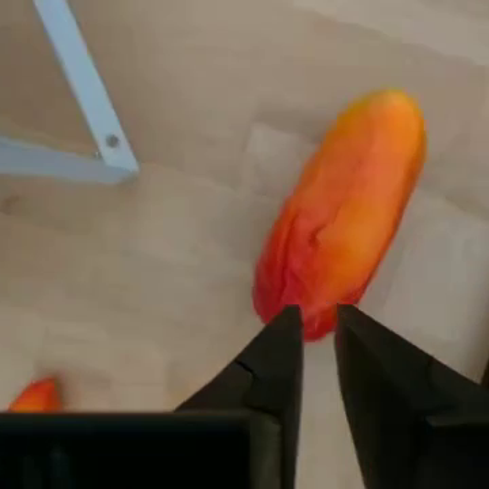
**Question:** Does the TCP fall short of the longer red-orange fruit at (347,204) after 31 mm along its heading? (Y/N)
**Answer:** Y

**Question:** Could you tell me how far to the left or right the longer red-orange fruit at (347,204) is from the fingers? Use a full sentence.
**Answer:** Centering the tool tip on the longer red-orange fruit at (347,204) calls for a sideways translation of 19 mm right.

**Question:** What is the up/down distance the TCP must travel in the tool frame to align with the longer red-orange fruit at (347,204)? Use a full sentence.
**Answer:** In the wrist view, the vertical jog that puts the tool tip in line with the longer red-orange fruit at (347,204) is 9 mm up.

